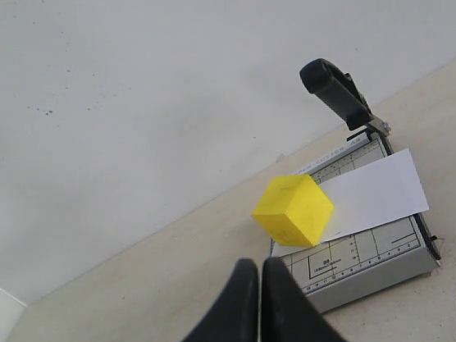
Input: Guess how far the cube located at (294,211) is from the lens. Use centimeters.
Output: Around 44.1 centimeters
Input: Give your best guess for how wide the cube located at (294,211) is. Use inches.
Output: Around 3.3 inches
